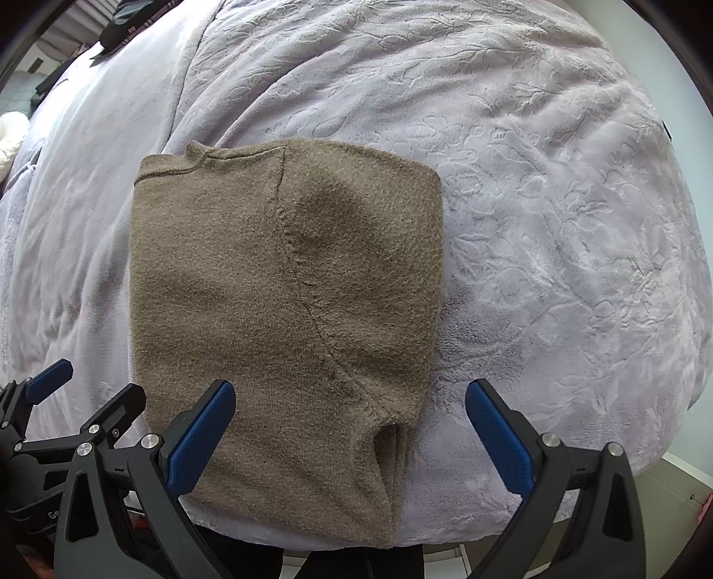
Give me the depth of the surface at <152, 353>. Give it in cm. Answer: The surface at <152, 353> lies at roughly 15.4 centimeters from the camera.
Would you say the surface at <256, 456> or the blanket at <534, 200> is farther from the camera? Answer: As for the surface at <256, 456> and the blanket at <534, 200>, the farther away is the blanket at <534, 200>.
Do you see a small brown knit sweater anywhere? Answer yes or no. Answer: yes
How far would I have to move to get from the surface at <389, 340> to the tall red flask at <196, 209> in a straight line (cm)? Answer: This photo doesn't show any tall red flask.
